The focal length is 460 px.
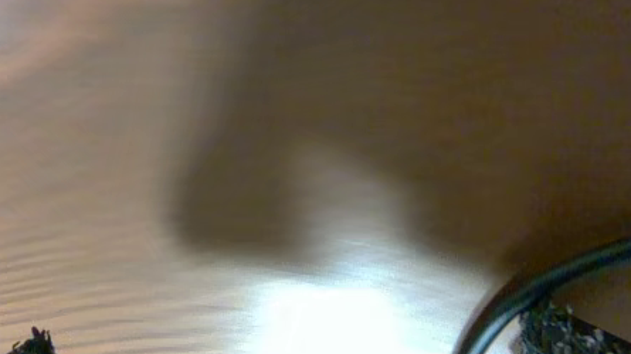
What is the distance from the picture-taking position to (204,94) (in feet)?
0.372

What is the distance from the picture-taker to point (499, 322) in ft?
0.341

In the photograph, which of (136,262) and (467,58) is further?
(136,262)

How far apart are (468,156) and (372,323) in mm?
46

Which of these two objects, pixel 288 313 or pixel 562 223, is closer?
pixel 562 223

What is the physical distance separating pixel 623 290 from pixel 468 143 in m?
0.042

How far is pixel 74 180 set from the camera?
130mm

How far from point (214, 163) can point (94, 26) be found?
49mm

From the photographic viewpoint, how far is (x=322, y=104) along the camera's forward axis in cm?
10.6

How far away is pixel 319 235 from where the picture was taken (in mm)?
112

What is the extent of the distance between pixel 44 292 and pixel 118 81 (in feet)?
0.250

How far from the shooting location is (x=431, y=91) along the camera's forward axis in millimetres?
99

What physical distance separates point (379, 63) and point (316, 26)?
16mm

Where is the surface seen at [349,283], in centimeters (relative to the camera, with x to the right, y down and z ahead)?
(0.8, 2.6, 11.2)

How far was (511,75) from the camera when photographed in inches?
3.74

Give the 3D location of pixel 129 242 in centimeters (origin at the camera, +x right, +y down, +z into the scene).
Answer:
(-5.4, 1.9, 12.8)

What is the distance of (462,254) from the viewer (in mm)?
104

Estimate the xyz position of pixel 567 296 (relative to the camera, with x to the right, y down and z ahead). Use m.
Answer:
(0.052, 0.025, 0.099)

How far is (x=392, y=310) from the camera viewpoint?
4.35 inches

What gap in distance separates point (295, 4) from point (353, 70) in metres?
0.020
